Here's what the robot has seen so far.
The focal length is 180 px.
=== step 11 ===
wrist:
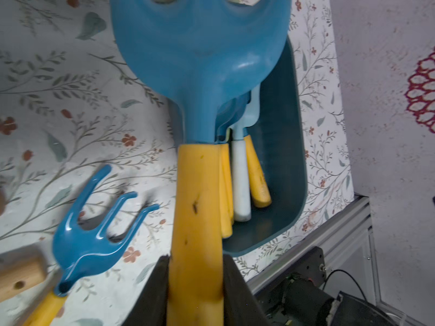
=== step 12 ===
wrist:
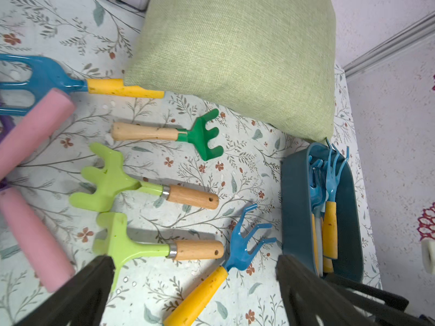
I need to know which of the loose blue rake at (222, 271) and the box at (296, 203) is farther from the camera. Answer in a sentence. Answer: I'd go with the box.
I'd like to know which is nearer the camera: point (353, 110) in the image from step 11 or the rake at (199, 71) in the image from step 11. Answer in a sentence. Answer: I'd say the rake at (199, 71) in the image from step 11.
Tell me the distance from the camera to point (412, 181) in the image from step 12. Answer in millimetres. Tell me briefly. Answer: 592 mm, roughly.
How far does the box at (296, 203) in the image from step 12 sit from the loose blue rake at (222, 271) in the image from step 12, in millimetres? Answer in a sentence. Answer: They're about 180 mm apart.
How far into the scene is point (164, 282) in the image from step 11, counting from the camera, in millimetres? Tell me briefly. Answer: 71 mm or so.
